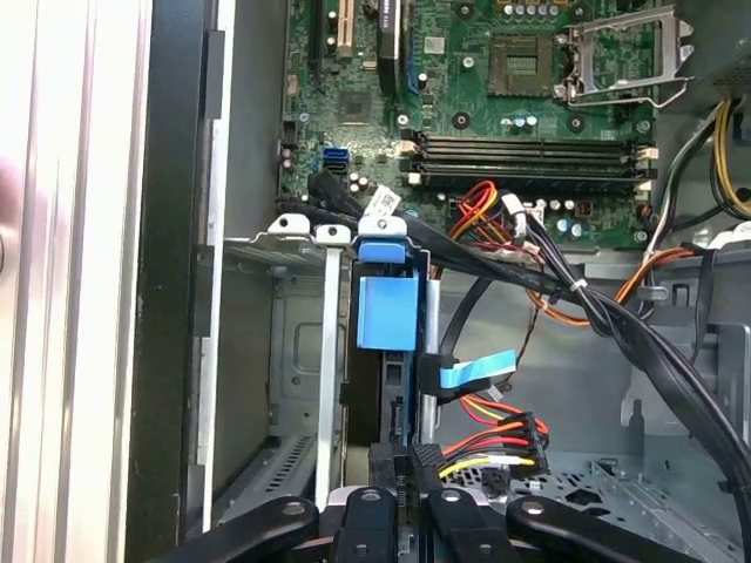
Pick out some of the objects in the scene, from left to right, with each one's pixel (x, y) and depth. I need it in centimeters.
black cable bundle: [336, 205]; 25.8 cm
blue plastic latch: [370, 251]; 16.5 cm
blue plastic latch: [387, 310]; 16.9 cm
black cable bundle: [450, 339]; 28.0 cm
green motherboard: [474, 69]; 31.0 cm
orange wire: [488, 188]; 25.3 cm
blue plastic latch: [501, 363]; 16.4 cm
metal CPU socket bracket: [580, 85]; 30.1 cm
orange wire: [671, 255]; 27.2 cm
black cable bundle: [678, 384]; 19.7 cm

